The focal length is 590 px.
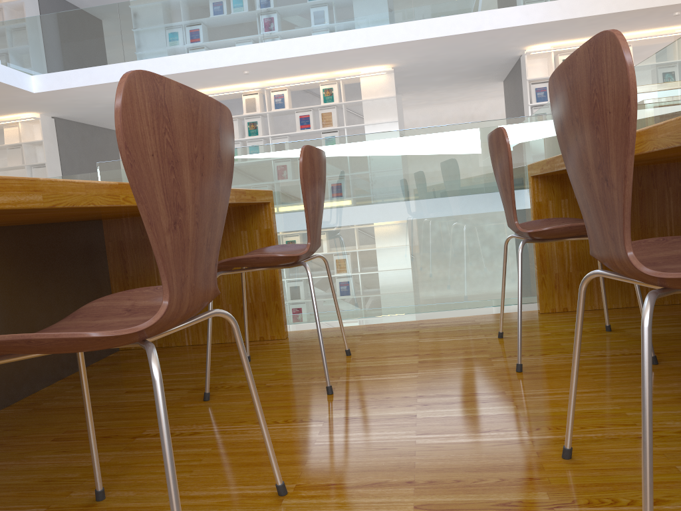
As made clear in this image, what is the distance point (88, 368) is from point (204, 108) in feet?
5.64

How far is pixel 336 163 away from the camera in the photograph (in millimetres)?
2449

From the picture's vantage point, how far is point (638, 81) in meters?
3.18

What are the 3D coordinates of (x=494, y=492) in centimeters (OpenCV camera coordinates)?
(27, 41, 102)

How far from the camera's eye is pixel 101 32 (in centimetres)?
746

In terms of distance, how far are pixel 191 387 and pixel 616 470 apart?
1238 millimetres

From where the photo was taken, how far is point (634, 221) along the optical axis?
7.59 ft

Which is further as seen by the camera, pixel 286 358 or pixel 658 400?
pixel 286 358

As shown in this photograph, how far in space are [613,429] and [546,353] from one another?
607 millimetres

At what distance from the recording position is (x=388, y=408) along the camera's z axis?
1.48 meters

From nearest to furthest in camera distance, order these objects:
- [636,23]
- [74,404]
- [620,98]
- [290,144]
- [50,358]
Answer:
[620,98] → [74,404] → [50,358] → [290,144] → [636,23]

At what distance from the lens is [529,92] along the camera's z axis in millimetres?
7850

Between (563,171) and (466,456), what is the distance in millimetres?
1198

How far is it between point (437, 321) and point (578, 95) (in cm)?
171

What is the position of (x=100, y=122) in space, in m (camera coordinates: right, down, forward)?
(-4.08, -2.27, 10.04)

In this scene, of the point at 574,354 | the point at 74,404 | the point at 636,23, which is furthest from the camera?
the point at 636,23

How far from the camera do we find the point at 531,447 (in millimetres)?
1175

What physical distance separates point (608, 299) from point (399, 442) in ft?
4.79

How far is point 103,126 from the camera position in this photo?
1045 centimetres

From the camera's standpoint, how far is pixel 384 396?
157 cm

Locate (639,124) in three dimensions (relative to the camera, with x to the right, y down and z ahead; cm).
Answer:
(120, -53, 236)

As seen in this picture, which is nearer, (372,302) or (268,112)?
(372,302)

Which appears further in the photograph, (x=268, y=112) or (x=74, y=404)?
(x=268, y=112)
